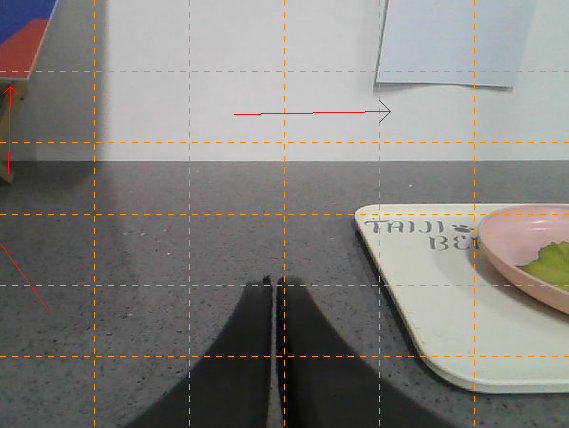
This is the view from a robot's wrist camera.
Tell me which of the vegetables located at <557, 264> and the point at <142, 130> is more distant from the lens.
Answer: the point at <142, 130>
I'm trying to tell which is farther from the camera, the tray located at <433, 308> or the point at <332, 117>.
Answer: the point at <332, 117>
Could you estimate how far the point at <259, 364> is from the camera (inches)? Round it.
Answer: roughly 3 in
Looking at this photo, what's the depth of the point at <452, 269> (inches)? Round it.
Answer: roughly 16 in
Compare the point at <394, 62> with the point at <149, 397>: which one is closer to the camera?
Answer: the point at <149, 397>
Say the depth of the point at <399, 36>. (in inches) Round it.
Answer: roughly 25 in
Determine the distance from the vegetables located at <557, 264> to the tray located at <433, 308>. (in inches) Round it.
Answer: roughly 4 in
